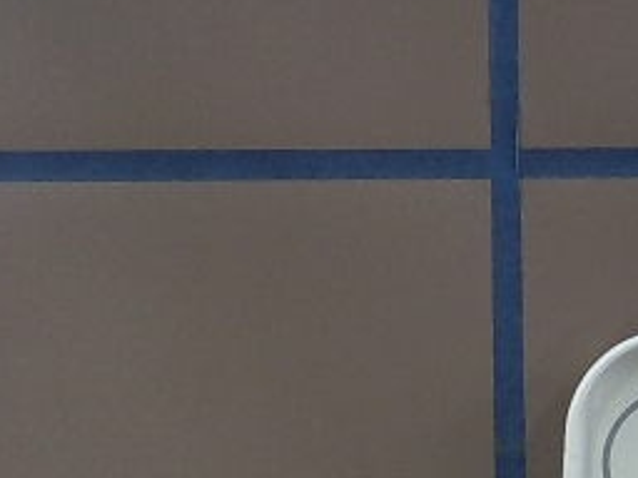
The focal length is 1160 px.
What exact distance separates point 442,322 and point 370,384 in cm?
3.1

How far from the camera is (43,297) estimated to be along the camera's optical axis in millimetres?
382

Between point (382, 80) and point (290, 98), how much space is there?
0.031 meters

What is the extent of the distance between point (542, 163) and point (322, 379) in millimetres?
102

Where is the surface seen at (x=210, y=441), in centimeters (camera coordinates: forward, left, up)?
(37.5, 3.5, -6.6)

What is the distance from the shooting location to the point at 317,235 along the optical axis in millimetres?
381

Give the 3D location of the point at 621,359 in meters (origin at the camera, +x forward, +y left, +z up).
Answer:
(0.368, -0.098, -0.039)

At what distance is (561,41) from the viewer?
385mm

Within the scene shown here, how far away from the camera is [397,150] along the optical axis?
0.383 meters

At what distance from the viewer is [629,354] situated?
0.367 m

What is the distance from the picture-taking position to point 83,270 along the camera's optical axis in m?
0.382

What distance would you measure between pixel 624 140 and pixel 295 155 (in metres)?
0.109

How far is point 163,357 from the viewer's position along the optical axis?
37.9 cm

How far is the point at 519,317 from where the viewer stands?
0.376 metres

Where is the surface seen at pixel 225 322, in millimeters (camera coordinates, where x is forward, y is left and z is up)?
(379, 30, -27)

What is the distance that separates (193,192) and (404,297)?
0.252ft

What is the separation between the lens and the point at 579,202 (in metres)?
0.380

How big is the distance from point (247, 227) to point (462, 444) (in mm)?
100
